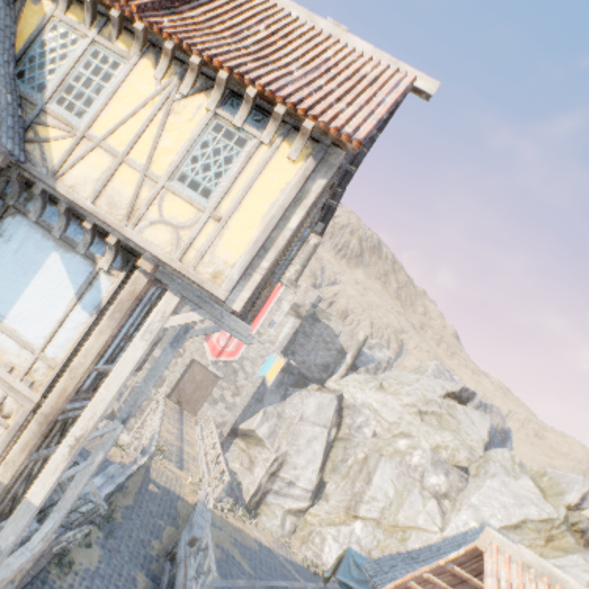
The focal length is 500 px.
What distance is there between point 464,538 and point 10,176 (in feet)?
50.0

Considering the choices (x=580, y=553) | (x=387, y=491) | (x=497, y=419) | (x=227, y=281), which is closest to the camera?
(x=227, y=281)

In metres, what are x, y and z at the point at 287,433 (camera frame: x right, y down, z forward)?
(-0.84, 11.69, 42.71)

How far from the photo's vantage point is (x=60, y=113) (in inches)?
301

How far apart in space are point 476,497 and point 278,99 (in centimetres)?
3521

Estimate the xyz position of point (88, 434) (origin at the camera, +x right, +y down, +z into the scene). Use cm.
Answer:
(-323, 219, 742)

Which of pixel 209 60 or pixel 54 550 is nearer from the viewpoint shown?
pixel 209 60

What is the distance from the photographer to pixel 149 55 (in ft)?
25.9

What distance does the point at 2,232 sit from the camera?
7.88m

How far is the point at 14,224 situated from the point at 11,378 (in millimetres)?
2589

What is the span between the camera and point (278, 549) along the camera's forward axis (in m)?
23.7

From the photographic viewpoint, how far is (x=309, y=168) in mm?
7793

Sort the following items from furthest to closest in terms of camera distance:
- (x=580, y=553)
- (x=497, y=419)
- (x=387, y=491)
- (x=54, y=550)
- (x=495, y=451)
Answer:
(x=497, y=419) > (x=495, y=451) > (x=387, y=491) > (x=580, y=553) > (x=54, y=550)

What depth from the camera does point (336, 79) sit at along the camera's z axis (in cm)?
919

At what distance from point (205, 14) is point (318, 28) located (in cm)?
249

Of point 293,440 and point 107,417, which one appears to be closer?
point 107,417

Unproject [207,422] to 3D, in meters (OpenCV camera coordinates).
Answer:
(-6.84, 9.82, 37.99)

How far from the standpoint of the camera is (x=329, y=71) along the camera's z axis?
9.35m

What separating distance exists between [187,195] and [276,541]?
21.8 m

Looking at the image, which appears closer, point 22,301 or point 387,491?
point 22,301

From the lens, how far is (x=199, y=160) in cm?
772

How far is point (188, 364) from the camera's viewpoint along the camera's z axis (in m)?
41.8

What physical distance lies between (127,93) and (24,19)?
229cm
